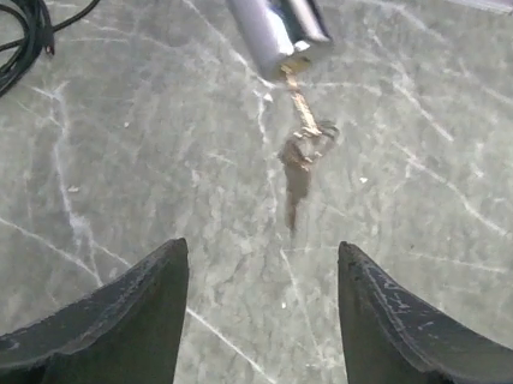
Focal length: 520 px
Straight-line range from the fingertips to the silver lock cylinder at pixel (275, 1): 7 centimetres.
